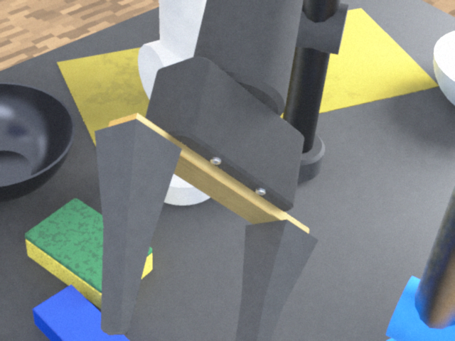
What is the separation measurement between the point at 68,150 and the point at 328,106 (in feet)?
1.180

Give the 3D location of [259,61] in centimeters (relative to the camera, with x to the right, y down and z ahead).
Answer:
(1.5, -5.3, 38.2)

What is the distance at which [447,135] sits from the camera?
3.265 ft

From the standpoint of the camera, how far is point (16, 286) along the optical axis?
0.772m

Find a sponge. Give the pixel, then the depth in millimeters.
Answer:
[73,248], 770 millimeters

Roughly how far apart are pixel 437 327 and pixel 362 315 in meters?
0.161

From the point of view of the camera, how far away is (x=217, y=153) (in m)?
0.358

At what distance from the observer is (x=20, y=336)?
72.9cm

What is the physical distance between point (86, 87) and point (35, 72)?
74mm

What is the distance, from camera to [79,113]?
38.42 inches

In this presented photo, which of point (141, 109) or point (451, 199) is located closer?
point (451, 199)

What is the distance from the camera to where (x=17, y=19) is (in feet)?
9.268

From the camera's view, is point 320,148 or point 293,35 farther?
point 320,148

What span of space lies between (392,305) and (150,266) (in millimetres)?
246

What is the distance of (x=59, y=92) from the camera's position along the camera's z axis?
1003 millimetres

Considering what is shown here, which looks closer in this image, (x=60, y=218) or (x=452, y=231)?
(x=452, y=231)

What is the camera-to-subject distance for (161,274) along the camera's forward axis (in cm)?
79.6

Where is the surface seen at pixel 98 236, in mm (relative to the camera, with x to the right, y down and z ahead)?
(-129, 66, 784)
